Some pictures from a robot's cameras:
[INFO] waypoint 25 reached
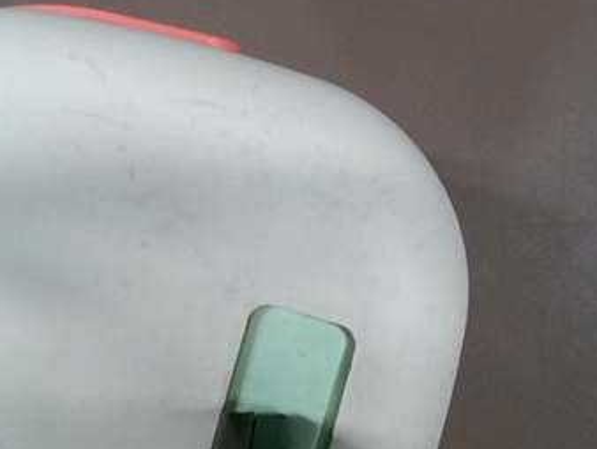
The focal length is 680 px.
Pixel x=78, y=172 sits 17 cm from the camera.
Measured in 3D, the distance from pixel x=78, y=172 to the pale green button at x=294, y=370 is 7 cm.
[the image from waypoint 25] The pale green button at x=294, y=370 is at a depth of 16 cm.
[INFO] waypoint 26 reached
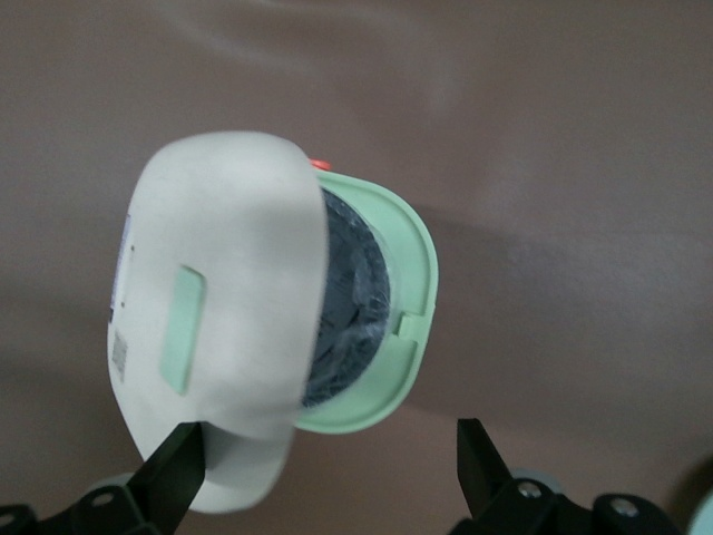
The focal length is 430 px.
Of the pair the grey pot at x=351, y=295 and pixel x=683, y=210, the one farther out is pixel x=683, y=210.
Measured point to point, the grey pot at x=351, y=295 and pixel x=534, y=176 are 26 cm apart.
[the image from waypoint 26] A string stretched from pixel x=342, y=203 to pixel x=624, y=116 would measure 31 cm.
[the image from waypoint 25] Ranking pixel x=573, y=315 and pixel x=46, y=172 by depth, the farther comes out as pixel x=573, y=315.
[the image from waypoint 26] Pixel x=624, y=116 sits 38 cm from the camera.
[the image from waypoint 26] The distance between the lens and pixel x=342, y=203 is 22 cm.
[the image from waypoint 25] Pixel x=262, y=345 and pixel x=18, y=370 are 6 cm apart.
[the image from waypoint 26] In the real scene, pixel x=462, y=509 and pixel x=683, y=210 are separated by 34 cm, point to point.
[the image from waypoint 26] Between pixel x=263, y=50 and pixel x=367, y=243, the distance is 30 cm.
